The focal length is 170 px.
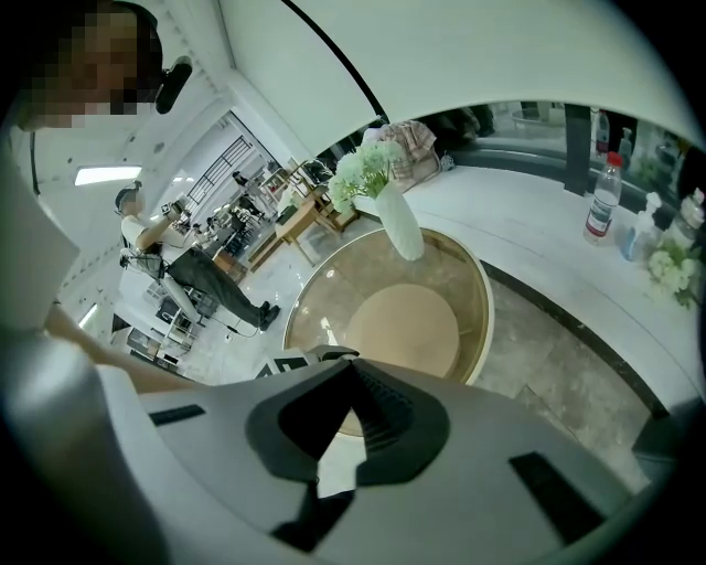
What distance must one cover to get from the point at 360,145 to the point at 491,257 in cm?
154.2

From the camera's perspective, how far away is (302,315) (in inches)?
24.73

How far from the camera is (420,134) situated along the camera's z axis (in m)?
0.57

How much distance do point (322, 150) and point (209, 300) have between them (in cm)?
409.2

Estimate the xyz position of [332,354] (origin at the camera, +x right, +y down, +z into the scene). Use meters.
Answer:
(-0.040, 0.141, 0.297)

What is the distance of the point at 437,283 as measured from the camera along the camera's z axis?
561 millimetres

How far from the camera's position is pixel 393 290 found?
2.359 ft

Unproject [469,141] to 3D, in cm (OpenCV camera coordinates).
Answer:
(61.7, -73.7, 62.7)

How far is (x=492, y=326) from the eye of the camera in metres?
0.23

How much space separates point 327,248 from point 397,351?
1421 millimetres

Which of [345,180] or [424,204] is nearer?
[345,180]

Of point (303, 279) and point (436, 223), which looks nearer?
point (436, 223)

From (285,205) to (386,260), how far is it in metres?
2.89

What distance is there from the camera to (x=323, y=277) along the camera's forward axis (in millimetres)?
687

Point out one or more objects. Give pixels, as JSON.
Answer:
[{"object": "curved white counter", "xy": [530, 233]}]

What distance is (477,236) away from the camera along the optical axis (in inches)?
22.95

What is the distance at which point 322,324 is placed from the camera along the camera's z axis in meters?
0.67

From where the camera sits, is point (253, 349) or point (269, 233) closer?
point (253, 349)
